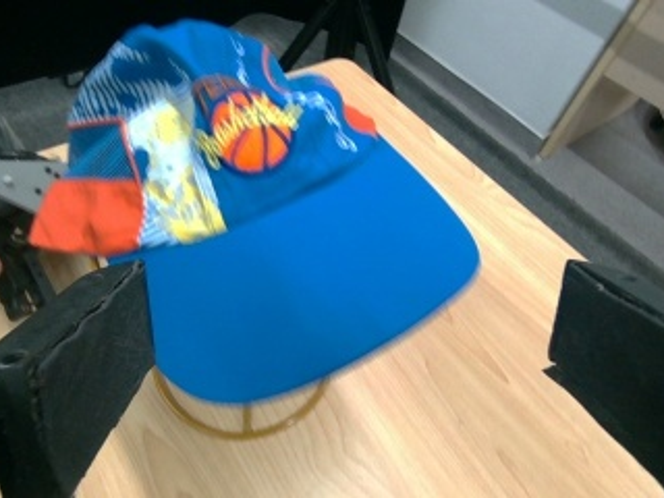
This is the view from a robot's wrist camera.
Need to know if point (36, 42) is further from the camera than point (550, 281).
yes
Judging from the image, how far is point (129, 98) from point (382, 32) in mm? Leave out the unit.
1454
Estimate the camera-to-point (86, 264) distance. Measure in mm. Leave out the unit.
419
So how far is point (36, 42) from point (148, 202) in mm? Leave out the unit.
1397
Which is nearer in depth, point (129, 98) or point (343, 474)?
point (129, 98)
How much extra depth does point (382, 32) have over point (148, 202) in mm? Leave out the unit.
1302
